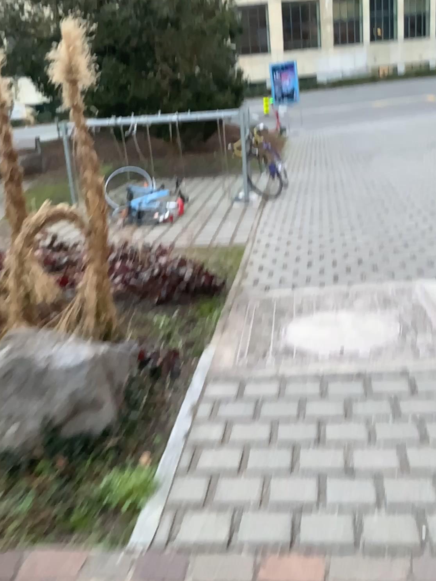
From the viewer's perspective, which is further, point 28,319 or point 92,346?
point 28,319

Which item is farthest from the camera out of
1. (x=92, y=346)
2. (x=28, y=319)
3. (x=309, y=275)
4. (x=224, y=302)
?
(x=309, y=275)

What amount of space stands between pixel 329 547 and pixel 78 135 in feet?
7.72

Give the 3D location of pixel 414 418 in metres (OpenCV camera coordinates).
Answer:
(0.82, 0.53, 2.63)

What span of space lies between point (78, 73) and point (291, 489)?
2.33m

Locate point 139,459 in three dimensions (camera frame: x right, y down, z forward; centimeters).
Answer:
(-31, 68, 252)

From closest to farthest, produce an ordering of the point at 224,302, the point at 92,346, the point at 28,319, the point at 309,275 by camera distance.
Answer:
1. the point at 92,346
2. the point at 28,319
3. the point at 224,302
4. the point at 309,275

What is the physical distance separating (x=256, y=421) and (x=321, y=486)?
0.54 metres

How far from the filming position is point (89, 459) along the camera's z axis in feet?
8.24

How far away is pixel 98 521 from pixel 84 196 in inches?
70.2

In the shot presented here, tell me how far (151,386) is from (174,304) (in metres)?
1.28

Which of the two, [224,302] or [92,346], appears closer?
[92,346]

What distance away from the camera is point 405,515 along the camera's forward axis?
203cm

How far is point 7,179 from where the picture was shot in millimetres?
3754

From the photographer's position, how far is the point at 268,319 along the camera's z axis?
3.97 meters

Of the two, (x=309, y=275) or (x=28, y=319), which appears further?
(x=309, y=275)

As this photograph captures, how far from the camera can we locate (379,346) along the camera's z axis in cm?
337

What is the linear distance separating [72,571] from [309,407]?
1250mm

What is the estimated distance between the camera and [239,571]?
1906 millimetres

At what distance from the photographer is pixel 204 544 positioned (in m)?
2.09

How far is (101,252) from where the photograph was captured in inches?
138

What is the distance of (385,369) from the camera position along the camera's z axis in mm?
3102

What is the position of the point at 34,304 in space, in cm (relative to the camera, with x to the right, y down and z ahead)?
(-116, 9, 395)
